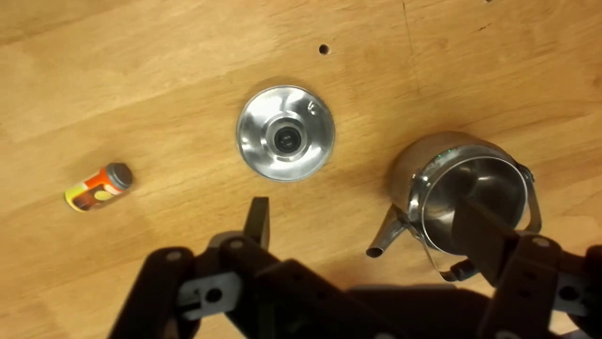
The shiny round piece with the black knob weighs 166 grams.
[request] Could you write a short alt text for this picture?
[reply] A robot gripper hovers over a wooden table with an open metal kettle, a round metal lid and a small colorful container.
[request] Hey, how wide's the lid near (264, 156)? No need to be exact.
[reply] I'd estimate 4 inches.
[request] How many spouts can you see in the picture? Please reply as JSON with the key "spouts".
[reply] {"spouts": 1}
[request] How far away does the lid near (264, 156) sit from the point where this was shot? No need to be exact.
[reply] I'd say 13 inches.
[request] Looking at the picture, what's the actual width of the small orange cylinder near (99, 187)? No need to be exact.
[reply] Probably around 1 inch.
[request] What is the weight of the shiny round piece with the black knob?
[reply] 166 grams
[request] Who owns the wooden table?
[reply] The photo doesn't show who owns the table, so I can't tell.
